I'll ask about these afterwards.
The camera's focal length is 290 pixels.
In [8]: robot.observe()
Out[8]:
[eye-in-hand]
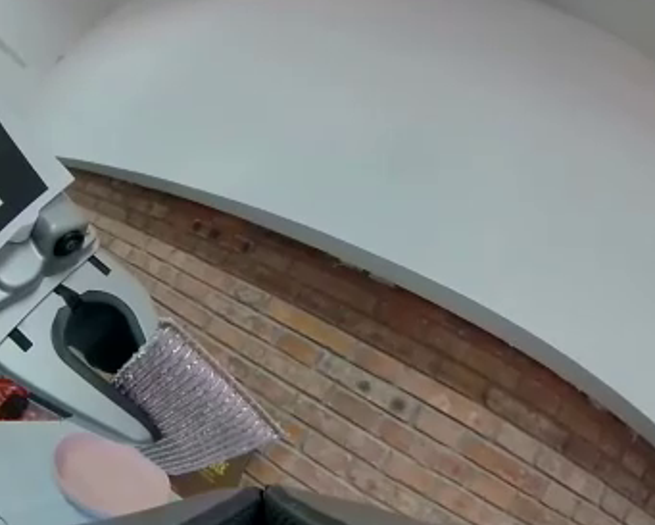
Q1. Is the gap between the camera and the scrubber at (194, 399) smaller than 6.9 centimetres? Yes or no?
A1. no

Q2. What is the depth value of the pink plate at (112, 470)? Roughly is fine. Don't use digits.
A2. thirty-eight centimetres

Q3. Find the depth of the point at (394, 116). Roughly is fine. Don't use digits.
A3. seventy-one centimetres

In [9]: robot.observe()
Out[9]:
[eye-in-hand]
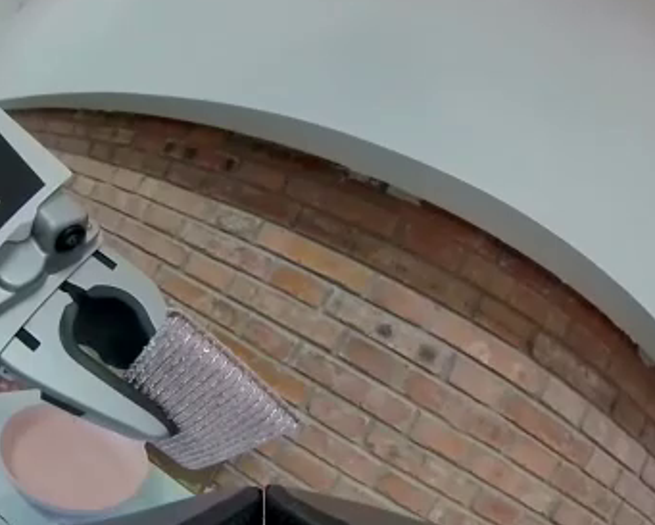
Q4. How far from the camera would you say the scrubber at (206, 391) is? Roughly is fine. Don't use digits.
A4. twelve centimetres

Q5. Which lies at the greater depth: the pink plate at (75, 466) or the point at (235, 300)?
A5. the point at (235, 300)

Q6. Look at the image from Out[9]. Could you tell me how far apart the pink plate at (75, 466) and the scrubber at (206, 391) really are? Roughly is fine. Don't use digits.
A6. forty-four centimetres

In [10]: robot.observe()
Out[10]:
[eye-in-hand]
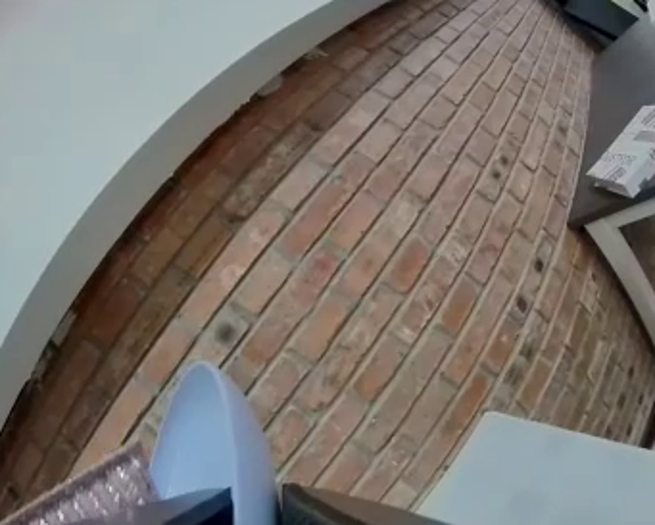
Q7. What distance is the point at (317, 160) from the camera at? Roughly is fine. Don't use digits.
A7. fifty-five centimetres

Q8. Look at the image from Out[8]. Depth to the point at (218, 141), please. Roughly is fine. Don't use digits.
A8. seventy-seven centimetres

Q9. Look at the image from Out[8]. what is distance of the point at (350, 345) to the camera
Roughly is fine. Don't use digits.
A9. sixty-five centimetres

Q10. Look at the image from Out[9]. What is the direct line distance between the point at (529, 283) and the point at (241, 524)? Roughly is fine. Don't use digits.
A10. sixty centimetres

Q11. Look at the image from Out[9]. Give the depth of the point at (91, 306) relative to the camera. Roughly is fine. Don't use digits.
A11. thirteen centimetres

